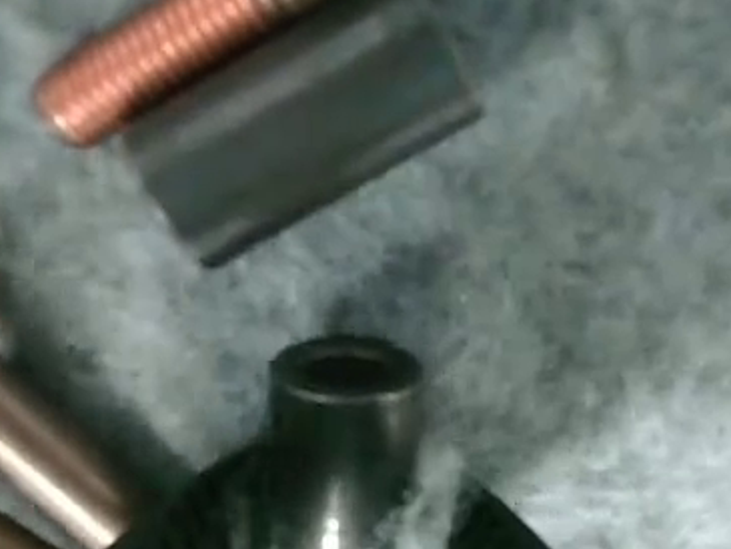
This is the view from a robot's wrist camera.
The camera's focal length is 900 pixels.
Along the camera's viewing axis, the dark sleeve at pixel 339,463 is 9.8 cm out.
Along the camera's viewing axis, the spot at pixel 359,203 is 10.3 cm out.
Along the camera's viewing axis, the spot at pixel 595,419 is 11.1 cm out.
